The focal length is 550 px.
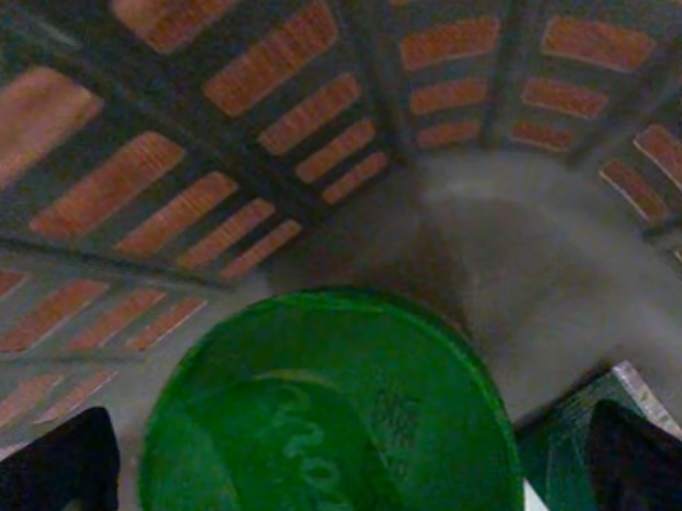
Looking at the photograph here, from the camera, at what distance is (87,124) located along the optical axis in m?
0.08

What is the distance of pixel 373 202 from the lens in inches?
6.49

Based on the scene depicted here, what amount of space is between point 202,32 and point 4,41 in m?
0.03

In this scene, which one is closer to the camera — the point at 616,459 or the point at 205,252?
the point at 616,459

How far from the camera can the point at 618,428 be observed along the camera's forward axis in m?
0.09

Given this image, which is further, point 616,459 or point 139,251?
point 139,251

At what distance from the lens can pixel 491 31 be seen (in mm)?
102

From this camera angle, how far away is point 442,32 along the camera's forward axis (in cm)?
10.1

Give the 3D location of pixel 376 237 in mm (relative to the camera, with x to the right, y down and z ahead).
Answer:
(11, -6, 169)

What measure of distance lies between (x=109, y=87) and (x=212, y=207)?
48mm

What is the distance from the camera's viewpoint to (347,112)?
0.12m

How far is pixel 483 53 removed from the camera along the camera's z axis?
10.9cm

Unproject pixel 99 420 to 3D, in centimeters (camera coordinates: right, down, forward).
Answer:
(-3.9, 2.7, 9.1)

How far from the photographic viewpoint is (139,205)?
0.10 metres

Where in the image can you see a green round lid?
[327, 410]

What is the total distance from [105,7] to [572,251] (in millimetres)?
139

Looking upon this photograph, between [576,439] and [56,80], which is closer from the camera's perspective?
[56,80]
